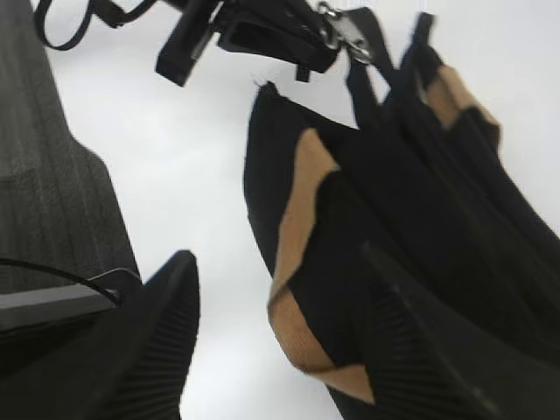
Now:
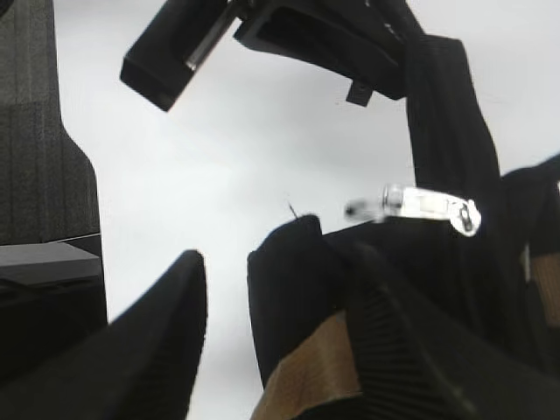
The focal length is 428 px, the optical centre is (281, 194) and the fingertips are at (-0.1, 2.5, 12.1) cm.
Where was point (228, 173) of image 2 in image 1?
[216, 152]
